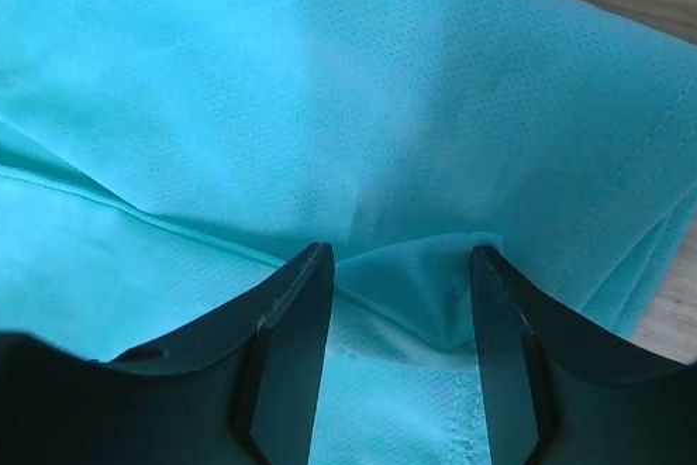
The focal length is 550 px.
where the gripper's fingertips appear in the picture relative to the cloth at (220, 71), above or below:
Below
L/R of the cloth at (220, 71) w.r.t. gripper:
Left
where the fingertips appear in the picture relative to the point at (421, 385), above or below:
Above
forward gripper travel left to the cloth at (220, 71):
4.2 cm
